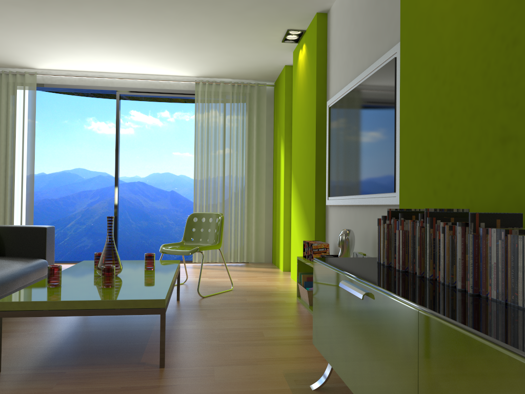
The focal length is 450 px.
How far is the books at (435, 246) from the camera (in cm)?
160.6
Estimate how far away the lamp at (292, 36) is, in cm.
483.3
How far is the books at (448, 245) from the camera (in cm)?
156.8
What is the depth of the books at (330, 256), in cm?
344.4
